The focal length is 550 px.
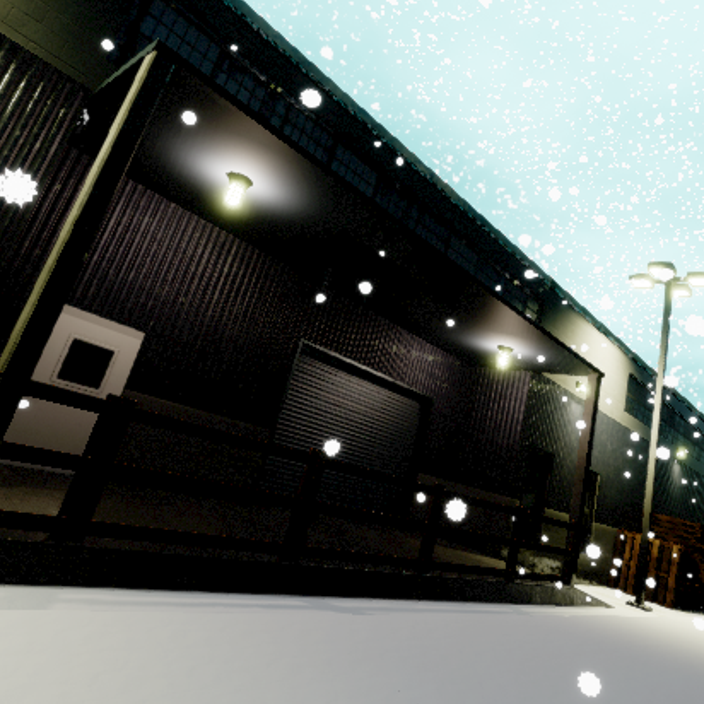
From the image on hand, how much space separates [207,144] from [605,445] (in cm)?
1684

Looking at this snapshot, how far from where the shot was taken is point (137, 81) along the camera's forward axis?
557cm

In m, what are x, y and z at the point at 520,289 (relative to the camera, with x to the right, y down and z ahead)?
(4.72, -1.85, 15.00)

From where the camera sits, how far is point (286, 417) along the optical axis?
12445 millimetres

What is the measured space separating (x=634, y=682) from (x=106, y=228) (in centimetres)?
979

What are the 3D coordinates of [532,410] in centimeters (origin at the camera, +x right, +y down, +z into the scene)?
(504, 151, 1538)

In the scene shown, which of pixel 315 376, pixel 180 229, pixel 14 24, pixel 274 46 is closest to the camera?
pixel 14 24

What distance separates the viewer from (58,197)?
868cm

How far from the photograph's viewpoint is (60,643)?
3832 millimetres

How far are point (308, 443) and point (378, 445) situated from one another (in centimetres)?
234

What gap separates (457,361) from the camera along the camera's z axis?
16216mm

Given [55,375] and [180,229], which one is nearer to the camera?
[55,375]

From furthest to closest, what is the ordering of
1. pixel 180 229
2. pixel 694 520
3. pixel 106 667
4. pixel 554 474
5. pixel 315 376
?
pixel 694 520, pixel 554 474, pixel 315 376, pixel 180 229, pixel 106 667

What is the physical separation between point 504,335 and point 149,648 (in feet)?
33.0

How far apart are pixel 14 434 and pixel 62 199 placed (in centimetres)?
371

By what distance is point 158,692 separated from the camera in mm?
3562

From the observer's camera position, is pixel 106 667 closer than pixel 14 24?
Yes

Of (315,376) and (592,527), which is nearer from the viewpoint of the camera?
(315,376)

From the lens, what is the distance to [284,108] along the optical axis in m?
9.24

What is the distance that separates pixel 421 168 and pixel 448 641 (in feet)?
28.7

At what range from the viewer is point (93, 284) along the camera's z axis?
30.1 ft

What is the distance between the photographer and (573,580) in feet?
42.5

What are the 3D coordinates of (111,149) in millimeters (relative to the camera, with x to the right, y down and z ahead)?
(-2417, -2078, 5385)
